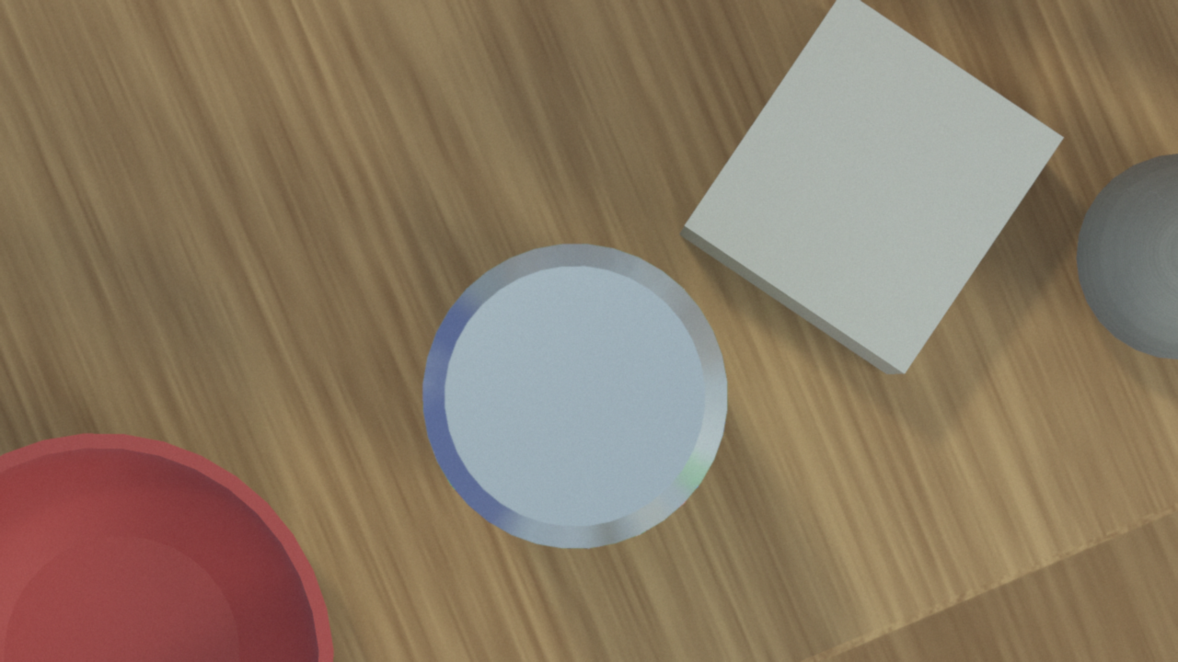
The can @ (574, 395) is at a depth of 0.557m.
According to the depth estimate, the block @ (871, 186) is 0.652m from the camera.
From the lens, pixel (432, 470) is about 0.691m away.
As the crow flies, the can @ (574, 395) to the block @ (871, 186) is 0.119m.
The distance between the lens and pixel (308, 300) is 0.692m.
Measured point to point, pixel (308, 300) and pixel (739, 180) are 0.101m apart.
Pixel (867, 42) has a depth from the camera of 0.653m.
